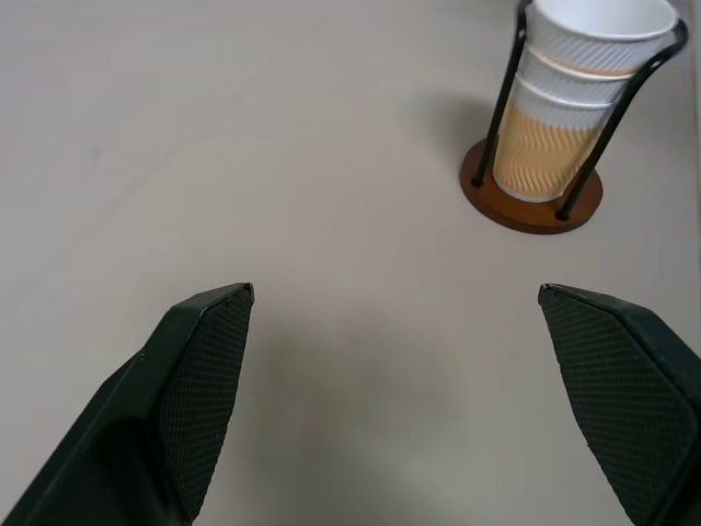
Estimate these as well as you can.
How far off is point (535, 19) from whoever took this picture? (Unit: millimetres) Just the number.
236
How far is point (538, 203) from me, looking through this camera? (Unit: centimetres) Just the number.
31.1
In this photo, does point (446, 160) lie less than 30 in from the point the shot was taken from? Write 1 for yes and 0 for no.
1
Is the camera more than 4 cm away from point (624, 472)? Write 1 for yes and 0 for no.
1
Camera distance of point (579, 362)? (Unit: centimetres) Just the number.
8.7
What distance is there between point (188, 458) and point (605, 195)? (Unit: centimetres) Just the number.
35.0
